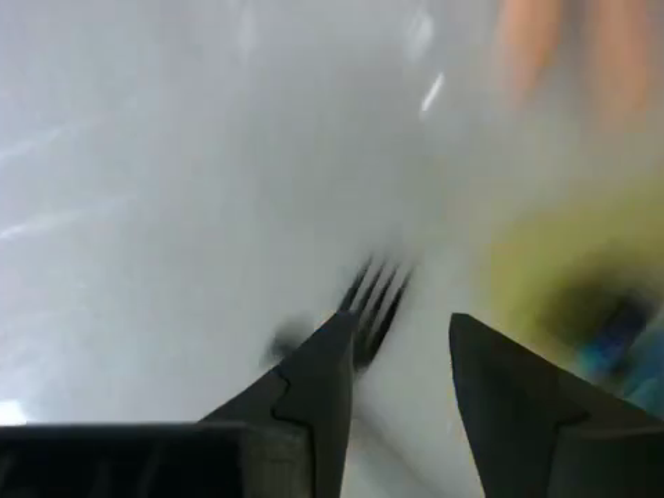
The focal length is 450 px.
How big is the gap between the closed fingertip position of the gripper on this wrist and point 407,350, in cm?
10.4

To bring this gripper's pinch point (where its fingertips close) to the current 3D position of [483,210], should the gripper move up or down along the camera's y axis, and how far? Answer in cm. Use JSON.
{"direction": "up", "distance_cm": 3.6}

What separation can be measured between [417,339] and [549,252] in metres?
0.070

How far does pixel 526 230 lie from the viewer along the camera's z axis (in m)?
0.187

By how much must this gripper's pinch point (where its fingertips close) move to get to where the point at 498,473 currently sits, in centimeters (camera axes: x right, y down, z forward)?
(1.1, 1.9, -3.3)

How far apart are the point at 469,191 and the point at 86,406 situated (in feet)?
0.690

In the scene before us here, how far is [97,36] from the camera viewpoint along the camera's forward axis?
179 mm

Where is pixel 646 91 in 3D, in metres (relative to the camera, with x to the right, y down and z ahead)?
(0.124, -0.062, 0.167)

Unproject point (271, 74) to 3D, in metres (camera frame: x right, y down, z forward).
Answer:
(-0.023, -0.069, 0.178)

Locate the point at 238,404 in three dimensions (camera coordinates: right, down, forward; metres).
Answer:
(-0.013, 0.022, 0.064)

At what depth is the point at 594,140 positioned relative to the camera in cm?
17.4

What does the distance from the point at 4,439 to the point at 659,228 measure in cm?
22.1

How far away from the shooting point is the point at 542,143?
0.176 meters

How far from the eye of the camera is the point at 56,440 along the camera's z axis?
0.117 ft

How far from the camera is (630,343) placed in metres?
0.197

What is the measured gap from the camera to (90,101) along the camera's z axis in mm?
187

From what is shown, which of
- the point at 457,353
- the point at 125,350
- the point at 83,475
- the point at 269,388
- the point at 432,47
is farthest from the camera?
the point at 125,350

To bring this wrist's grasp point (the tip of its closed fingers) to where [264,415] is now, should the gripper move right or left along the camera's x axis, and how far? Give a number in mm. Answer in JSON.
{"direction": "left", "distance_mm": 26}

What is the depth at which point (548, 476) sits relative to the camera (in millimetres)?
59

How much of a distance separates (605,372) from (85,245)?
24.5 cm

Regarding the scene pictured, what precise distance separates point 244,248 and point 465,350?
13.0 centimetres

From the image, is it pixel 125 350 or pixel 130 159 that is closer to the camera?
pixel 130 159

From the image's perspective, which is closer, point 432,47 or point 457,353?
point 457,353

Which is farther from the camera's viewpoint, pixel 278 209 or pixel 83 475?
pixel 278 209

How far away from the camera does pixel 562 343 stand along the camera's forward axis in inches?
7.87

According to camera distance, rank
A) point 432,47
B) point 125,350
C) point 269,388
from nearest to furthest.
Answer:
point 269,388, point 432,47, point 125,350

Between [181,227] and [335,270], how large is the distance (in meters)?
0.069
